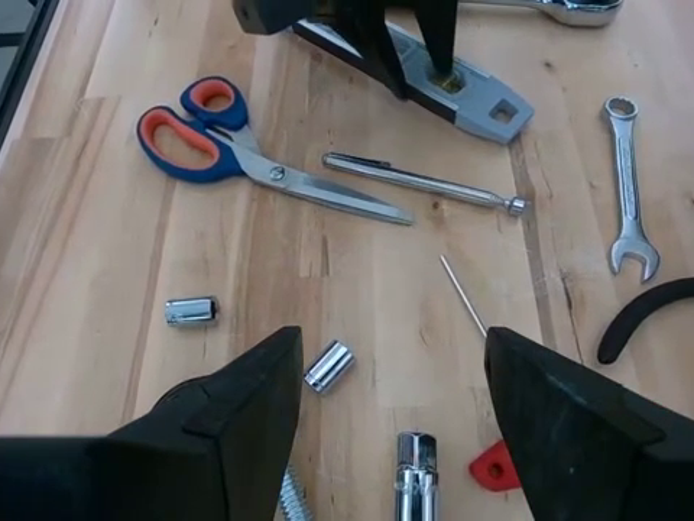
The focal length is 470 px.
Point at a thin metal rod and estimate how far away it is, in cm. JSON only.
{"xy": [476, 319], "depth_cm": 25.7}
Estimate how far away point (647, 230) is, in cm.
27.2
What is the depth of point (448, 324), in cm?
25.7
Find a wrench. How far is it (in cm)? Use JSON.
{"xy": [633, 246], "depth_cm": 26.4}
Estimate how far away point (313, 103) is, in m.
0.334
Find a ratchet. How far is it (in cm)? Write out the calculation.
Position in the image: (373, 168)
Opposite edges: (323, 155), (525, 208)
Apparent size = sqrt((525 - 323)^2 + (208 - 155)^2) = 209 px
Actual size: about 13.1 cm
Distance from the camera = focal length * actual size / apparent size = 470 * 13.1 / 209 = 29.5 cm
